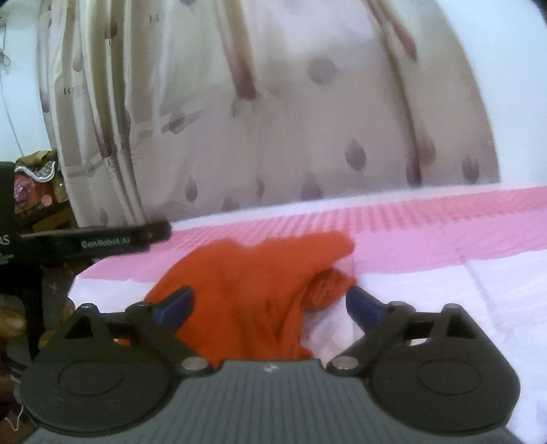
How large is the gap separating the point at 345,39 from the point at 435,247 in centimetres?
51.8

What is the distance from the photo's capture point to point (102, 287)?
0.45 metres

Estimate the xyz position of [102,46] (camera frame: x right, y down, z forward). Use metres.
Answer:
(-0.690, -0.726, 0.635)

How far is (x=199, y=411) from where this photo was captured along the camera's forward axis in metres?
0.04

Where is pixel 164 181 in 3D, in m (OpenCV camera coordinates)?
(-0.361, -0.158, 0.765)

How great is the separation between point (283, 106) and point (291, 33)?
20.3cm

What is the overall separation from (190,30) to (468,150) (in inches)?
32.69

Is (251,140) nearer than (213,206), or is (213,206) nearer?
(251,140)

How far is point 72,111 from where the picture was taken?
78.0cm

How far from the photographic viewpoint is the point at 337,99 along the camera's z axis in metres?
0.55

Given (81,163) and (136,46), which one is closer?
(136,46)

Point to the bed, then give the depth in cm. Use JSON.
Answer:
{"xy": [444, 273], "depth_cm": 24.7}

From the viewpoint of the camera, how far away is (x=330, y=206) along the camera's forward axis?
1.909 ft

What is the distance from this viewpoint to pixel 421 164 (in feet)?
1.73

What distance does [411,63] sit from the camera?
42.0 centimetres

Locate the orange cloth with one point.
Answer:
(245,283)

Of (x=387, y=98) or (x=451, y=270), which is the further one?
(x=387, y=98)

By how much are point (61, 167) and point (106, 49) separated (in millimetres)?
556

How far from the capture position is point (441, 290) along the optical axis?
22.1cm
